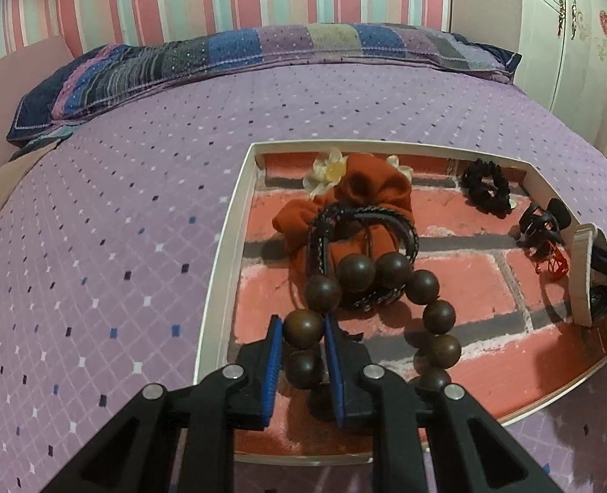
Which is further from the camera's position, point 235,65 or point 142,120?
point 235,65

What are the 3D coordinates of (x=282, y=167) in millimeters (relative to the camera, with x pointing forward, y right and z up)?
(246, -20, 75)

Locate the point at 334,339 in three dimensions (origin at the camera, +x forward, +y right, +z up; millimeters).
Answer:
(96, 12, -35)

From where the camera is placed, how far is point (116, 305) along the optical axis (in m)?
0.16

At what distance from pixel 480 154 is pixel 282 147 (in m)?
0.21

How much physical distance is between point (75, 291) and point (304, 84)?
56.2cm

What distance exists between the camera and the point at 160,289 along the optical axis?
0.560 feet

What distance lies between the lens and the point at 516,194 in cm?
23.3

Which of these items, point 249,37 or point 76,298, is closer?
point 76,298

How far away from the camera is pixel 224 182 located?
0.25 meters

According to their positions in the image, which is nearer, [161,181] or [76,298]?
[76,298]

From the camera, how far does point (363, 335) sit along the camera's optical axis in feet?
0.47

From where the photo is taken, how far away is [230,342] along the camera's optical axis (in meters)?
0.14

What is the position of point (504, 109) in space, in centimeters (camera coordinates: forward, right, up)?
(46.9, 51.3, 35.2)

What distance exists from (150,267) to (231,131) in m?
0.23

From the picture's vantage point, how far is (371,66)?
26.85 inches

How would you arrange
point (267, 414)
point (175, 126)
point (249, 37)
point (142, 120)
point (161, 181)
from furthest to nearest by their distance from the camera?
point (249, 37)
point (142, 120)
point (175, 126)
point (161, 181)
point (267, 414)

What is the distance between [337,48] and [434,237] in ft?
2.58

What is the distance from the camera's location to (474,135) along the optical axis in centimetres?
32.9

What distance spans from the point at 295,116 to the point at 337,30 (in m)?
0.62

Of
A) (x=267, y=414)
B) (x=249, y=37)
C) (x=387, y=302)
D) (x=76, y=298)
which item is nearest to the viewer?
(x=267, y=414)

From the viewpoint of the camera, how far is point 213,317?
126 millimetres

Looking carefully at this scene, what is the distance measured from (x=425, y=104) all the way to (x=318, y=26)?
567 mm
